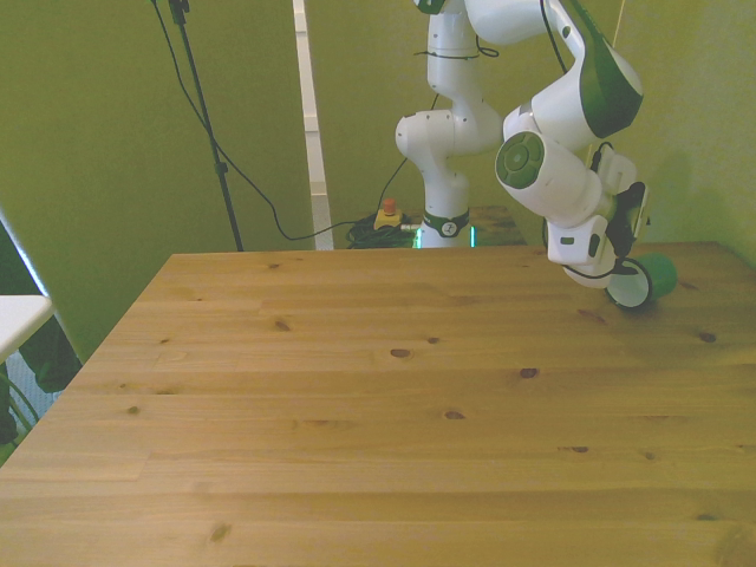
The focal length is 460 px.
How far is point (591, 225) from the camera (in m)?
0.62
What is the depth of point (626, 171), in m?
0.69
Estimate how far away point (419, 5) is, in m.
0.83
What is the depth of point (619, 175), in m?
0.68
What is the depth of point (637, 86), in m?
0.55
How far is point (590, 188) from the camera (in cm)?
60.0
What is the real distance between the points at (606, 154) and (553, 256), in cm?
17.1
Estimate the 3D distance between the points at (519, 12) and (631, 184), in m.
0.30
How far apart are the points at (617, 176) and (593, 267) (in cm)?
14.5
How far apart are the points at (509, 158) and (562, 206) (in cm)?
9.2
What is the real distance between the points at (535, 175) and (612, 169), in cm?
18.9
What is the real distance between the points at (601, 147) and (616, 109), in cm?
13.2
